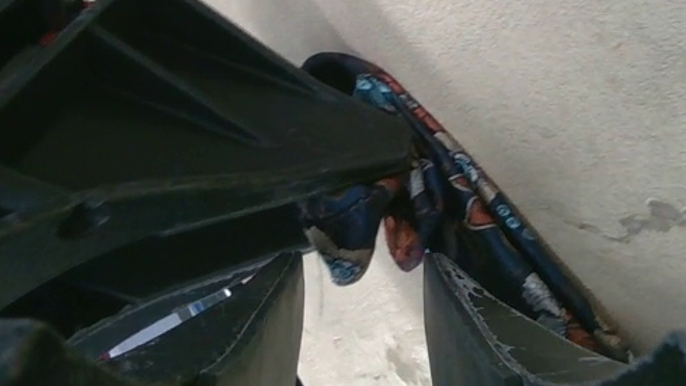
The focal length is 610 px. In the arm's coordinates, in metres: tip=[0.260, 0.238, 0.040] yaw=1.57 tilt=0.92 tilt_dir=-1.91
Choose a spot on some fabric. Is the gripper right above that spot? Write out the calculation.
Fabric: at (442, 211)
Spot straight below the gripper: (433, 215)
Gap right in the image: about 0.001 m
Gap up in the image: about 0.001 m
Image right, in the arm's axes = (cos(yaw), sin(yaw)) = (cos(1.57), sin(1.57)) = (0.001, 1.000)
Image up, in the arm's axes = (-sin(yaw), cos(yaw)) = (-1.000, 0.001)
Move = gap right * image right + gap up * image up = 0.001 * (0.001, 1.000) + 0.001 * (-1.000, 0.001) = (-0.001, 0.001) m
Goal = tip + move = (0.260, 0.238) + (-0.001, 0.001) = (0.259, 0.239) m
Distance to move = sqrt((-0.001)^2 + 0.001^2) = 0.001 m
Lined up (within 0.02 m)? 0.001 < 0.02, so yes
